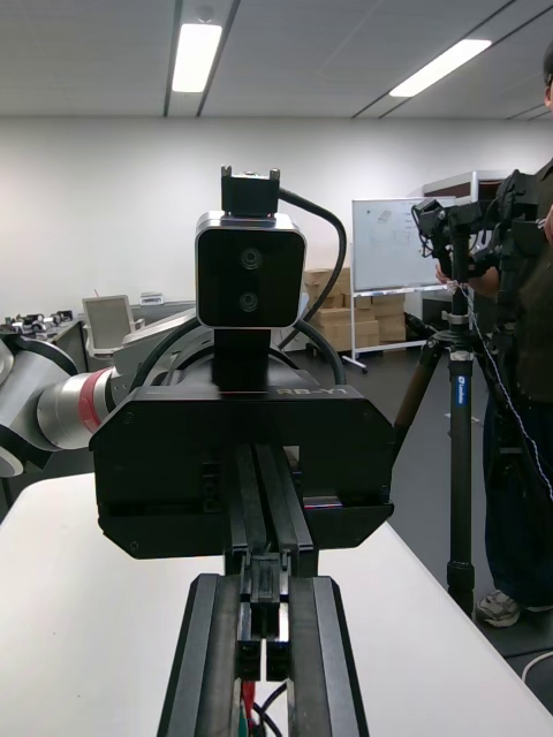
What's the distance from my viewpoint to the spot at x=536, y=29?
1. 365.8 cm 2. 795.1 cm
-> 1
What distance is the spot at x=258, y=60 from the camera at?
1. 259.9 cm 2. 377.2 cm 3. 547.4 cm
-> 2
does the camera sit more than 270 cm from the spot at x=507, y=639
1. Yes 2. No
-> 2
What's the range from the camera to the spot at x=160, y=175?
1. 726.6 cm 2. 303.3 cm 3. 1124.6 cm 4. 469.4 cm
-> 4
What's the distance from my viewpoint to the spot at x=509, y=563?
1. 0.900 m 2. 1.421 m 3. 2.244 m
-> 2
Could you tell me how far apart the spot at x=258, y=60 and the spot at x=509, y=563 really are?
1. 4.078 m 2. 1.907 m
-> 1
